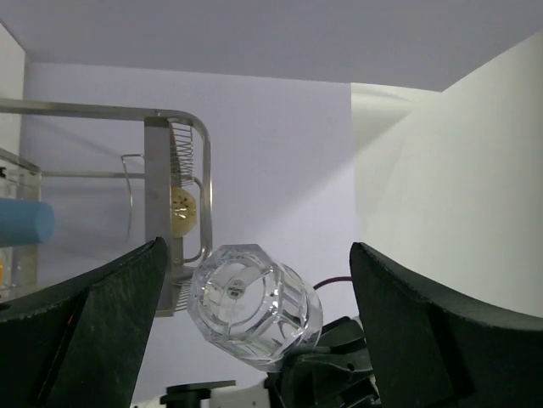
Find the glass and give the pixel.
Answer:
(254, 304)

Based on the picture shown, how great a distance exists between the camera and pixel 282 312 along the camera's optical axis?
218mm

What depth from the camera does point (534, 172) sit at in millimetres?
1276

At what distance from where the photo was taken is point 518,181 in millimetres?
1252

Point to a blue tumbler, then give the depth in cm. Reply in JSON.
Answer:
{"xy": [24, 222], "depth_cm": 45.8}

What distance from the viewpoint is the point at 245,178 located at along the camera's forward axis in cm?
93.1

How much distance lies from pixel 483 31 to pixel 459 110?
45.2 cm

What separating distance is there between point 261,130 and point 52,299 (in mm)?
912

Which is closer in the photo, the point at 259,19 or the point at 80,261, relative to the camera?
the point at 259,19

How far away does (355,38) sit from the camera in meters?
0.82

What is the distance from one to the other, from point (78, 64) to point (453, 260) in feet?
4.26

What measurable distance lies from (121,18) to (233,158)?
0.41m

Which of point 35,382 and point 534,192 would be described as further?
point 534,192

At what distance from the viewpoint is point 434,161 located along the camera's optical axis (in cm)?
117.7

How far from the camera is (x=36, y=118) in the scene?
81.1 centimetres

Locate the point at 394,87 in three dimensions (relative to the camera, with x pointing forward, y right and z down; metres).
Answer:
(1.167, 0.438, -0.420)

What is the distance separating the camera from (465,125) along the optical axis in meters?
1.23

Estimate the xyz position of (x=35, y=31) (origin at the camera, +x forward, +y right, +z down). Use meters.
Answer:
(0.734, -0.525, -0.389)

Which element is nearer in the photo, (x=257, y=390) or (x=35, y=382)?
(x=35, y=382)
